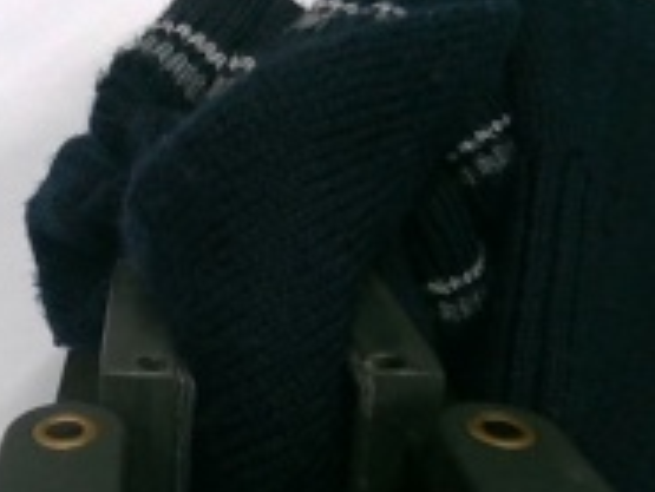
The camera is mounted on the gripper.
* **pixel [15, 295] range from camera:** 176 mm
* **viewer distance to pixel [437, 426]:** 77 mm
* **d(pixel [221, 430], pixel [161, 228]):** 23 mm
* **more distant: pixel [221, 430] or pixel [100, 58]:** pixel [100, 58]
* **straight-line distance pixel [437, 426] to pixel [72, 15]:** 189 mm
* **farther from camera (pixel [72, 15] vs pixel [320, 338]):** pixel [72, 15]
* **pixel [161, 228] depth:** 85 mm
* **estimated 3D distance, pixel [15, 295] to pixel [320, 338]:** 116 mm
